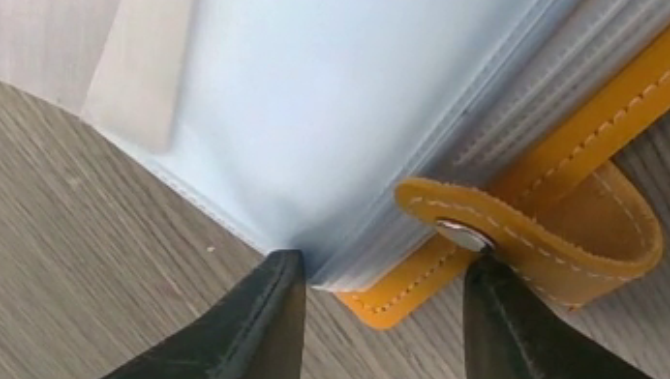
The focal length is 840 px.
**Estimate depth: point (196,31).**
0.126 m

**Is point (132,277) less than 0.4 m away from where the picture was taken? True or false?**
True

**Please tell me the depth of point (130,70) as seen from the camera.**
0.138 m

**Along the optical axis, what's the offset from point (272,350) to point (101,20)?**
0.028 m

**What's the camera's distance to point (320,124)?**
0.125 m

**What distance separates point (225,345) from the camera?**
0.099 m

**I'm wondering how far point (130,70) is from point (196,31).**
0.017 m

